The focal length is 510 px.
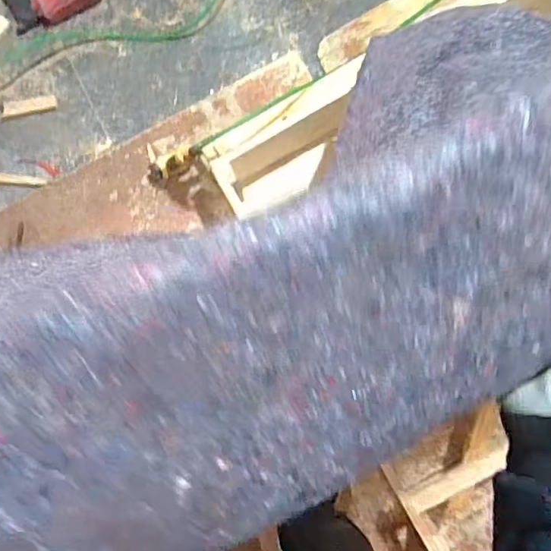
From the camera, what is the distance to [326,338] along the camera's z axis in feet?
0.867

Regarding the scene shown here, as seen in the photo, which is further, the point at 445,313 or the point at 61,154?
the point at 61,154

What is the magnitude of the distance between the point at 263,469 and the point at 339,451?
0.144ft

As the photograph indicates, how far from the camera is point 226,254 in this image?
24.9cm

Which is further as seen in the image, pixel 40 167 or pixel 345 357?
pixel 40 167

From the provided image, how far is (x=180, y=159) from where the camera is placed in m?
1.133

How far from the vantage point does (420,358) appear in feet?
0.925

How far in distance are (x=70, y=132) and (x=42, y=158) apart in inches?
3.91

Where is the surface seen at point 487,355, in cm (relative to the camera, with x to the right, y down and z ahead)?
(12.2, 4.7, 29.8)

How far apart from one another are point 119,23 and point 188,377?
1.423 metres

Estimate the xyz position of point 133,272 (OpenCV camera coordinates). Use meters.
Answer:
(-0.068, -0.001, 0.244)

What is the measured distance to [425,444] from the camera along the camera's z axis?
1231mm

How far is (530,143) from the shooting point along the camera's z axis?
0.285m

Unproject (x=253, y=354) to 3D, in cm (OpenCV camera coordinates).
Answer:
(-1.1, 4.0, 25.4)

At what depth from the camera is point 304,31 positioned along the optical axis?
1.412 meters

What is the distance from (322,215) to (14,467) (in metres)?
0.192

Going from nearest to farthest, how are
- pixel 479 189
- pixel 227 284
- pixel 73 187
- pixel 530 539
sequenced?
pixel 227 284 → pixel 479 189 → pixel 530 539 → pixel 73 187

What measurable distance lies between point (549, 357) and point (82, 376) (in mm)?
283

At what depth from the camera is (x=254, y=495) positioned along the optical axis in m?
0.269

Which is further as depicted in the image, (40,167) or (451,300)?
(40,167)

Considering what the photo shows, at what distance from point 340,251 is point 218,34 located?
131.1cm

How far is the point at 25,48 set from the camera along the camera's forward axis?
1402 millimetres

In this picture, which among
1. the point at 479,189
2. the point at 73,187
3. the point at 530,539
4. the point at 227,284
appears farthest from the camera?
the point at 73,187
